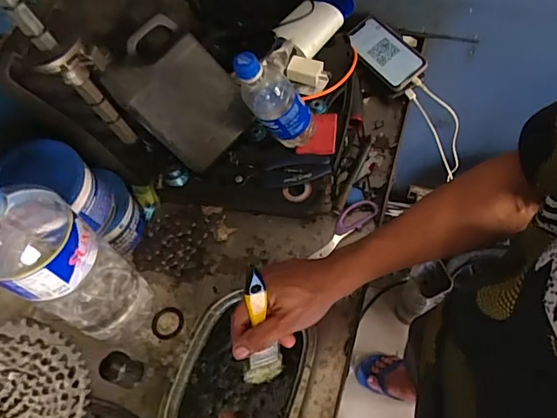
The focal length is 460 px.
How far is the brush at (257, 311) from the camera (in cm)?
50.4
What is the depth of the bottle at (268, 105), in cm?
62.4
